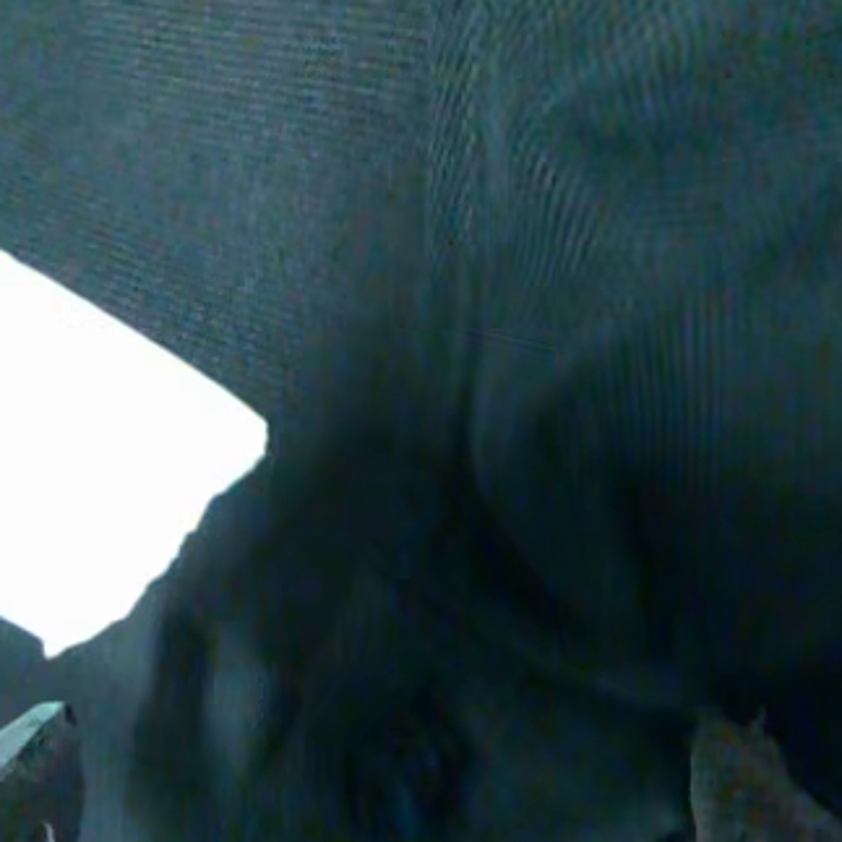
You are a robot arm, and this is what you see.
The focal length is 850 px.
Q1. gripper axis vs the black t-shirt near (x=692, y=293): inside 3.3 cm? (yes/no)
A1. no

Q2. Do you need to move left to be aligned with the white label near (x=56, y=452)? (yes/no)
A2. yes

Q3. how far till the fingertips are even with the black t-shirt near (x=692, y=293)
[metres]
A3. 0.027

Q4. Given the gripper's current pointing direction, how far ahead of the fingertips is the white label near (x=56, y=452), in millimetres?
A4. 43

